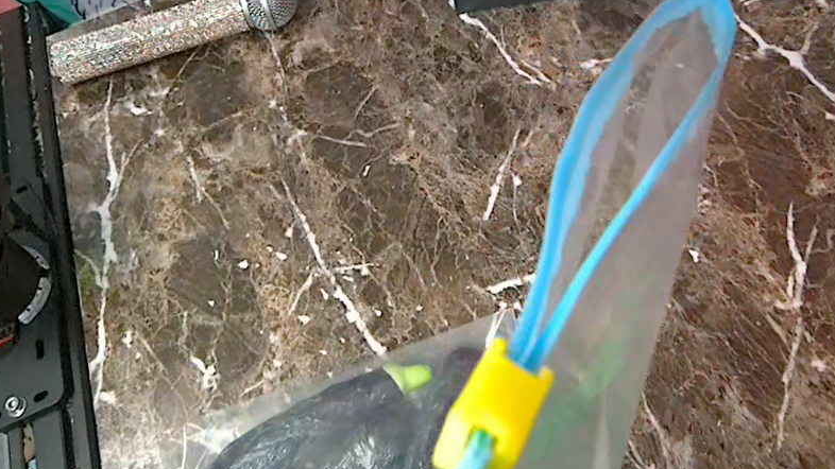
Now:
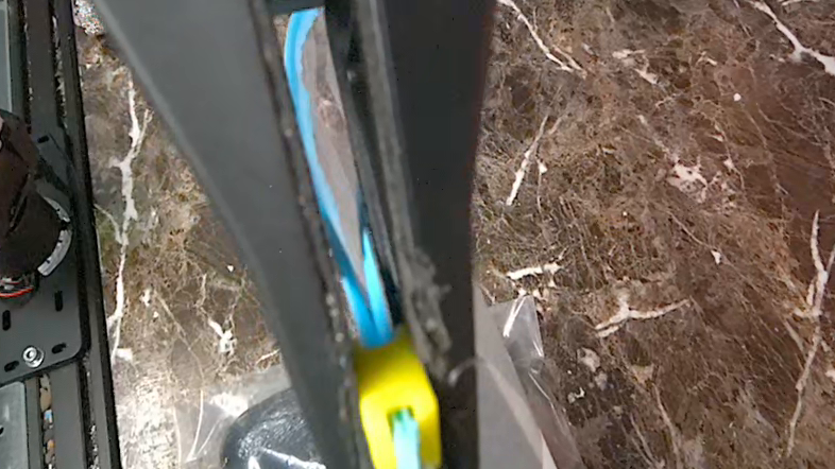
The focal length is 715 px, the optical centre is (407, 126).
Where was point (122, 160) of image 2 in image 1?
[101, 204]
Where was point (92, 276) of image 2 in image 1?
[73, 321]
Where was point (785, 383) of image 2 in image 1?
[771, 377]
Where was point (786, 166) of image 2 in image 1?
[758, 160]
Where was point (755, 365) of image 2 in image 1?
[740, 361]
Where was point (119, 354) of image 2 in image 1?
[102, 398]
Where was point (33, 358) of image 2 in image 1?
[15, 407]
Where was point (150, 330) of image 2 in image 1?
[132, 371]
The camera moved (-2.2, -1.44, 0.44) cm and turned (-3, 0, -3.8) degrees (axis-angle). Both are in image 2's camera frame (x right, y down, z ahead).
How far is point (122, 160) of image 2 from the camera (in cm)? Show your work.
Same point in image 1: (101, 204)
Lens distortion: small
Without the rotation = (101, 204) rotated by (3, 0, 3.8) degrees = (99, 146)
Shift in x = 99 − 122 = -23 px
Pixels from centre = 99 − 407 = -308 px
Depth = (focal length × move right − pixels from centre × move ahead) ÷ shift = (715 × (-2.2) − (-308) × 0.44) ÷ (-23) = (-1573 − (-135.52)) ÷ (-23) = -1437.48 ÷ (-23) = 62.5 cm
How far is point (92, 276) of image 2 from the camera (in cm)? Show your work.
Same point in image 1: (73, 321)
Lens distortion: small, but non-square pixels can throw off triangulation
Depth by eye ≈ 56.1 cm
